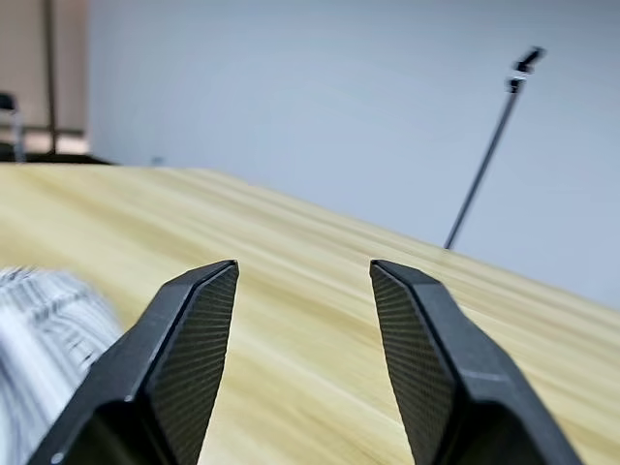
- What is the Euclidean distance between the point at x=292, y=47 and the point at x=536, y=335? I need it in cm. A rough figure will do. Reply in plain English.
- Measured point to point, the point at x=292, y=47 and the point at x=536, y=335 are 146 centimetres apart.
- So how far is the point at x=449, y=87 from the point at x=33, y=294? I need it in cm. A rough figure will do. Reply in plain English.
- The estimated distance from the point at x=33, y=294 to the point at x=449, y=87 is 130 centimetres.
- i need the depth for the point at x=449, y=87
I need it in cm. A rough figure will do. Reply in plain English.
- From the viewpoint of this photo, the point at x=449, y=87 is 109 centimetres away.
